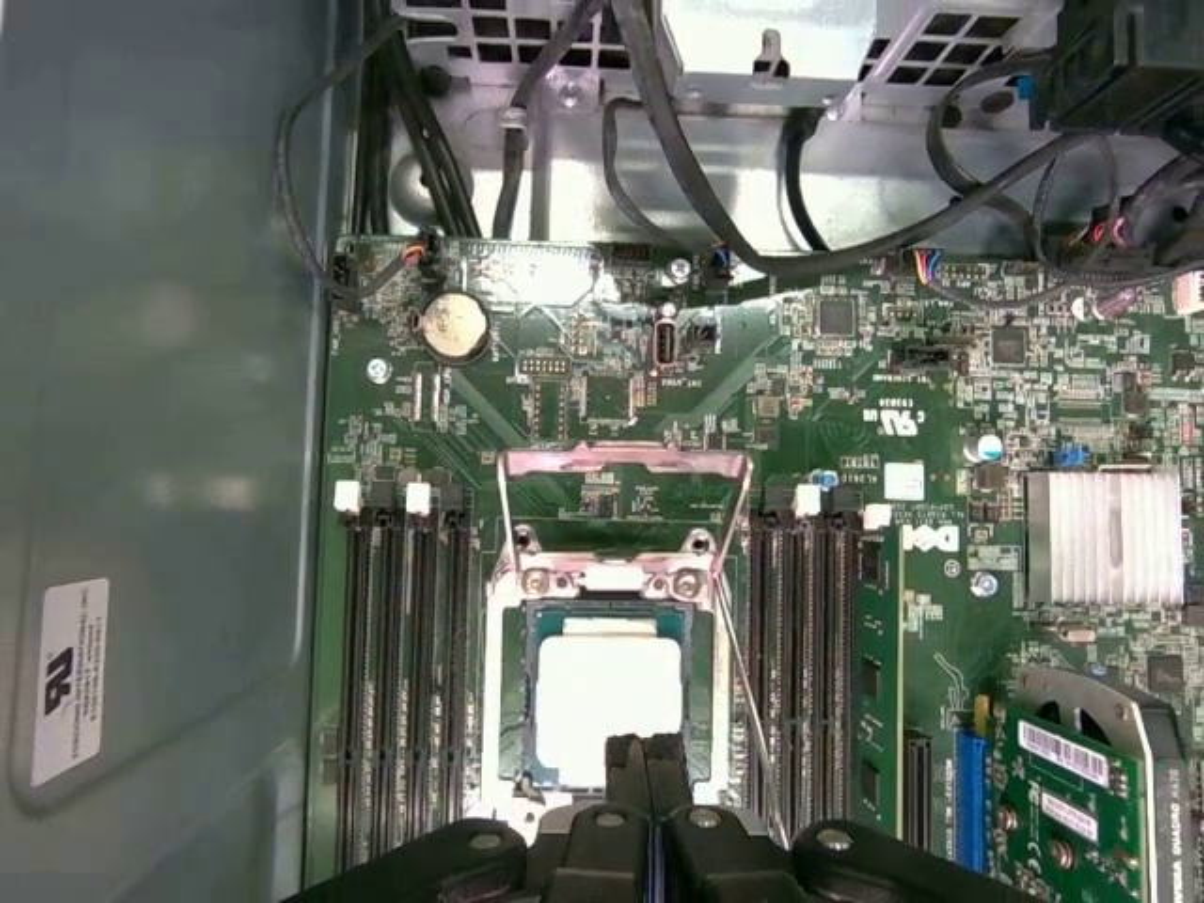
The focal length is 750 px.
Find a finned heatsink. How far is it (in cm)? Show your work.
Pixel: (1105, 546)
Opposite edges: (1029, 541), (1181, 539)
Size in pixels = √((1181 − 1029)² + (541 − 539)²) = 152 px
Real size ≈ 4.9 cm
Depth = focal length × real size ÷ size in pixels = 750 × 4.9 ÷ 152 = 24.2 cm
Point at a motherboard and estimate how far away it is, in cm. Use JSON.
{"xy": [851, 527], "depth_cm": 23.1}
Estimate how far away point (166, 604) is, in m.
0.15
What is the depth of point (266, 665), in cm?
20.0
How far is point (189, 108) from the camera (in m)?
0.15
